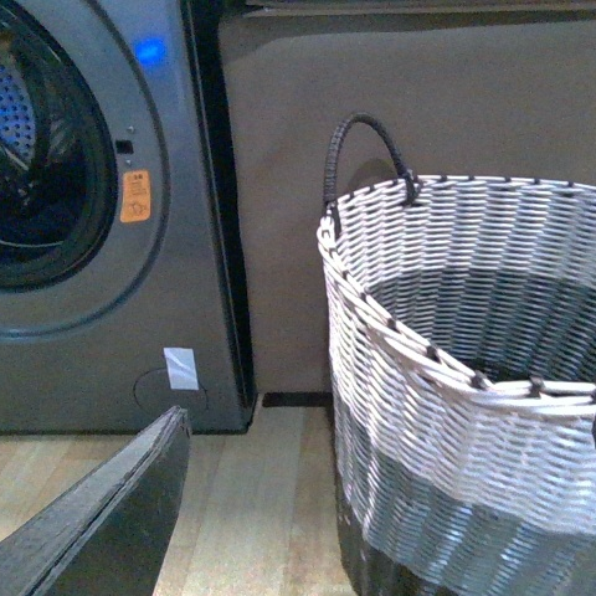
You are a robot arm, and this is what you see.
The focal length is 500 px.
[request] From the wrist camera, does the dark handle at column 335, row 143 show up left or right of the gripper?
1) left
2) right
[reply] 1) left
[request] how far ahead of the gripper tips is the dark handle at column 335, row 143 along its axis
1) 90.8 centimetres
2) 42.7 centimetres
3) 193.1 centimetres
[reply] 2) 42.7 centimetres
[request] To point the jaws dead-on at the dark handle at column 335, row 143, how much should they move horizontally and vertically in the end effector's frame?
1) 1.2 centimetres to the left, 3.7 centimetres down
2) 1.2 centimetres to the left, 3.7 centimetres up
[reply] 1) 1.2 centimetres to the left, 3.7 centimetres down
